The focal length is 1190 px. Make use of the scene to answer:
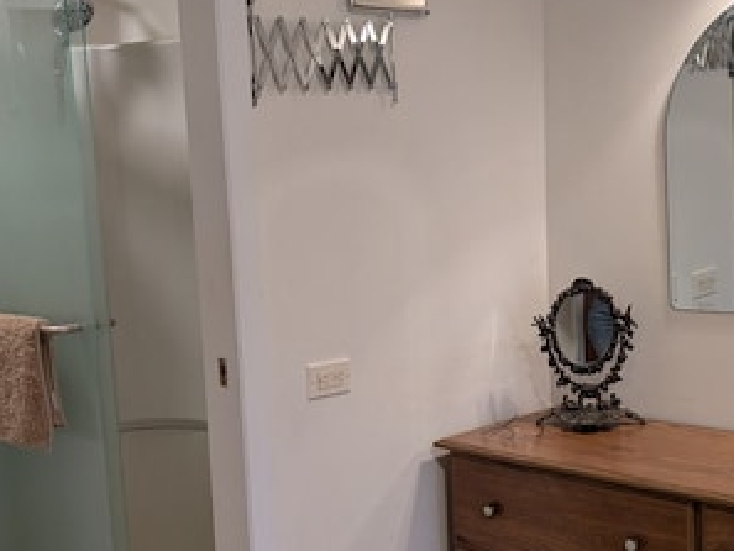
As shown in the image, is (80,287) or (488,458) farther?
(80,287)

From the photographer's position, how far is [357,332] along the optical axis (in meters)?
2.64

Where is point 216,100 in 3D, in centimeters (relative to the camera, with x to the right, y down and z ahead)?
(-30, -35, 236)

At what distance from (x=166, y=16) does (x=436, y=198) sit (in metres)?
0.80

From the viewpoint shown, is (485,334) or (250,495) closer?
(250,495)

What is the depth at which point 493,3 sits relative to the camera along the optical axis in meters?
2.89

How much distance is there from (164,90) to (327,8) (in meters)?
0.64

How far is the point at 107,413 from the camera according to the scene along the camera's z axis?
3305 millimetres

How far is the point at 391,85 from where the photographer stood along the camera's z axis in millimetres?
2669

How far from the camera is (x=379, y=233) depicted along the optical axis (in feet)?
8.75

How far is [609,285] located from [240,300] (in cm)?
101

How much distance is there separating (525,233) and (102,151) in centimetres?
116

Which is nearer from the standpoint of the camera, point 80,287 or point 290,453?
point 290,453

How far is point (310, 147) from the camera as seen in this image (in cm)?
252

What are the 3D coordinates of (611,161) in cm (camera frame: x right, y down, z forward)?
(59, -27, 291)

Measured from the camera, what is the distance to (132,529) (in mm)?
3261

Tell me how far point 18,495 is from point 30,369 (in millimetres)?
536

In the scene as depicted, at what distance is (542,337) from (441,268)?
35 cm

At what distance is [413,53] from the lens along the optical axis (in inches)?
107

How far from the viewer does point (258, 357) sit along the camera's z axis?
96.0 inches

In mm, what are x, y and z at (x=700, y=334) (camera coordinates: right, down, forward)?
(775, 139, 2771)
